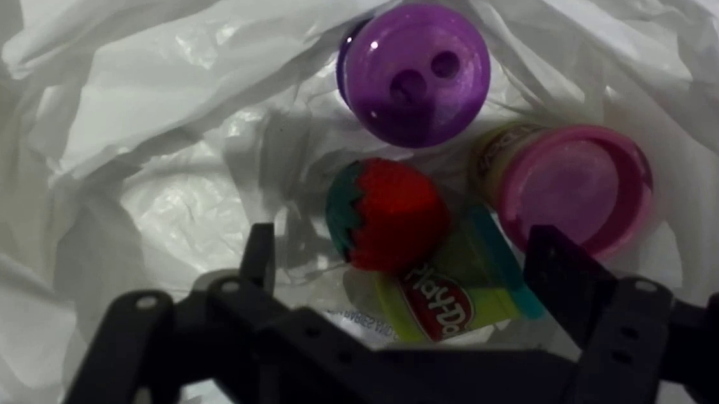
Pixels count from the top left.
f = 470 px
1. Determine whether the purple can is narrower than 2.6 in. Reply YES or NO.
YES.
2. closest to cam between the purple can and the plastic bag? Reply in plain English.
Between the purple can and the plastic bag, the one closer to the camera is the purple can.
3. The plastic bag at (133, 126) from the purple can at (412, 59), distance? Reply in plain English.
The distance of the plastic bag at (133, 126) from the purple can at (412, 59) is about 3.9 in.
